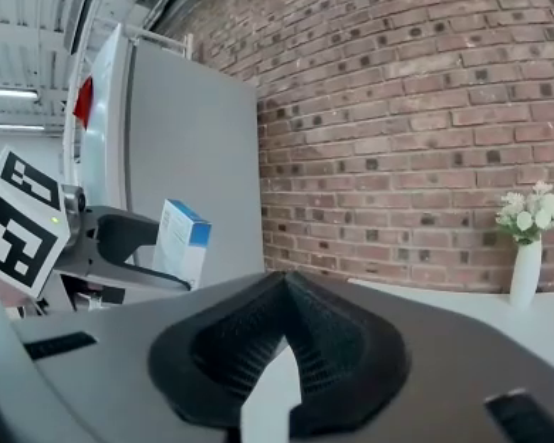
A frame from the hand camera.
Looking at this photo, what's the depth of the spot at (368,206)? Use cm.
About 65.8 cm from the camera.
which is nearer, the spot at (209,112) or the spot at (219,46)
The spot at (209,112), I think.
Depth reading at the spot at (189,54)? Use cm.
97.2 cm from the camera.
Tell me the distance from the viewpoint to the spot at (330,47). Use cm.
Roughly 58.6 cm.
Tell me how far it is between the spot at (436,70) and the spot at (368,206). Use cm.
I'd say 47.0 cm.
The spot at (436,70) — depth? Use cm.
It's roughly 42.2 cm from the lens.
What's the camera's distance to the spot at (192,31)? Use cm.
Its depth is about 103.0 cm.
